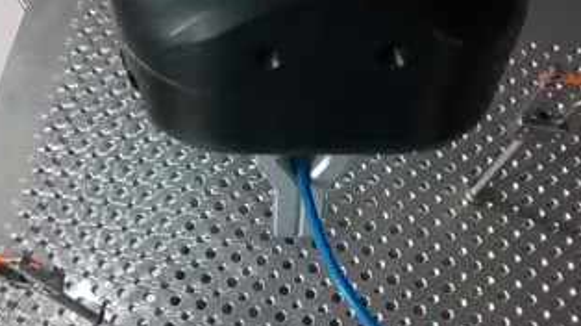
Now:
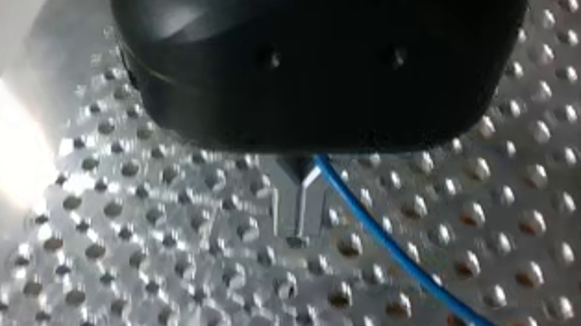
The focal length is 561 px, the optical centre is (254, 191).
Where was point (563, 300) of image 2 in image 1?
out of view
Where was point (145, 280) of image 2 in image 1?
out of view
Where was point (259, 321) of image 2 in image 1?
out of view
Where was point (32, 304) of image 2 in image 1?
out of view
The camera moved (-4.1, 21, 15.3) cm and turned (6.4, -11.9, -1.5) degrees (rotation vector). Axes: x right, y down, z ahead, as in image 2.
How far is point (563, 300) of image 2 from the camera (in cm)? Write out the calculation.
Same point in image 1: out of view, so can't triangulate
Estimated depth ≈ 18.5 cm
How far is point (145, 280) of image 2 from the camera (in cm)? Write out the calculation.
Same point in image 1: out of view, so can't triangulate
Estimated depth ≈ 21.9 cm
